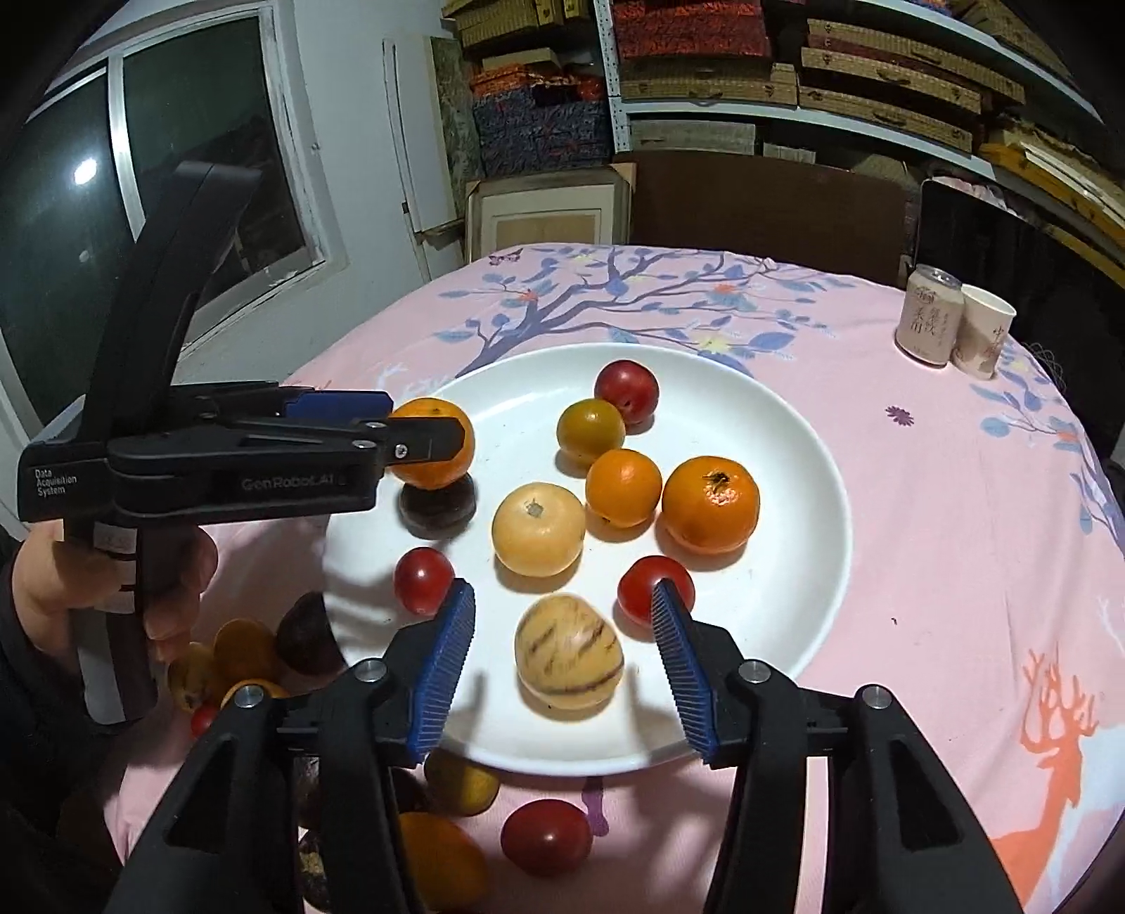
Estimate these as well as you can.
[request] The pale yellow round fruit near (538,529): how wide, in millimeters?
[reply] Approximately 42 mm.
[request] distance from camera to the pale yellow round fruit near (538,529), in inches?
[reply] It's roughly 7.1 in from the lens.
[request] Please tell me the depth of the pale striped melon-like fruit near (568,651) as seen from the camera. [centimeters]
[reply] About 13.6 cm.
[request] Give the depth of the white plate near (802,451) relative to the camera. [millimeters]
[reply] 202 mm from the camera.
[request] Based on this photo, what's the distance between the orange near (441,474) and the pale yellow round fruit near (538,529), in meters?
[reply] It's about 0.057 m.
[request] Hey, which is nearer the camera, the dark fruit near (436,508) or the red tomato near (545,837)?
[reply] The red tomato is closer.
